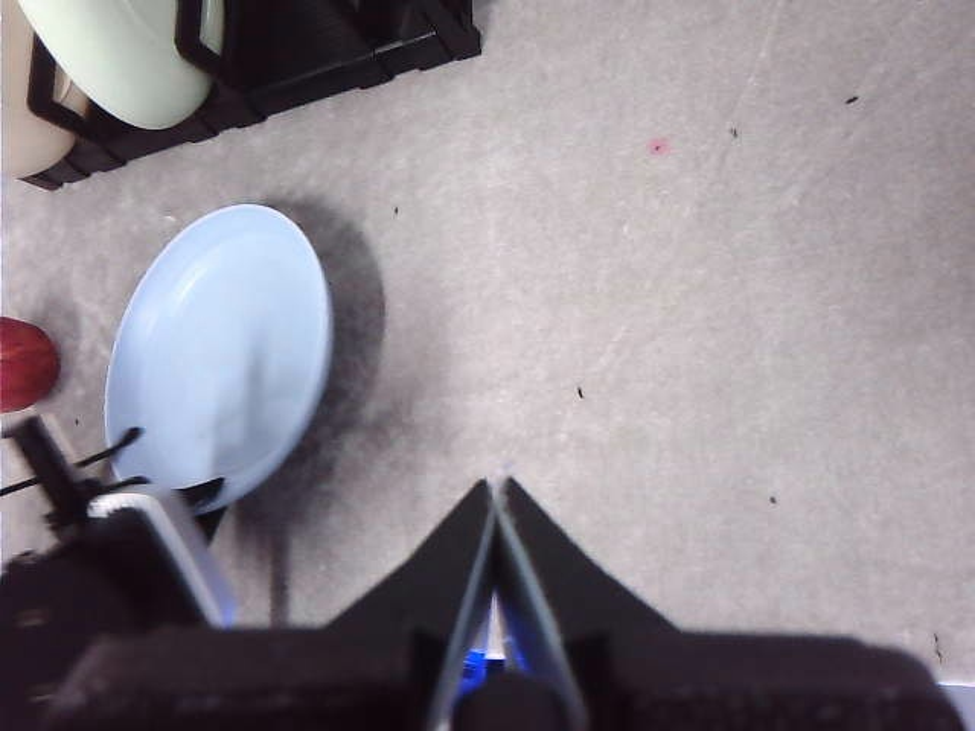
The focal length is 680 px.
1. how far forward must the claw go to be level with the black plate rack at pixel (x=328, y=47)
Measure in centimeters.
Around 37.6 cm.
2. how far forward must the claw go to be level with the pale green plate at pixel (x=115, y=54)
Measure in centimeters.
Around 28.7 cm.
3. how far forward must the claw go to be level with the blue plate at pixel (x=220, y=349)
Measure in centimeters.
Around 31.8 cm.
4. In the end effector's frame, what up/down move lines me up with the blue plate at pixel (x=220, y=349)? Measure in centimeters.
8.6 cm down.
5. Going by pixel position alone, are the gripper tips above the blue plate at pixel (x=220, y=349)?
No.
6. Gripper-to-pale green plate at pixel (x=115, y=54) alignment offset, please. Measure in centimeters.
20.4 cm left and 9.4 cm up.
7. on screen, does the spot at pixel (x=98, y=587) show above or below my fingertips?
Below.
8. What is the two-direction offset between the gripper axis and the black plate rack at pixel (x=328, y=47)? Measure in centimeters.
11.0 cm left and 10.1 cm up.
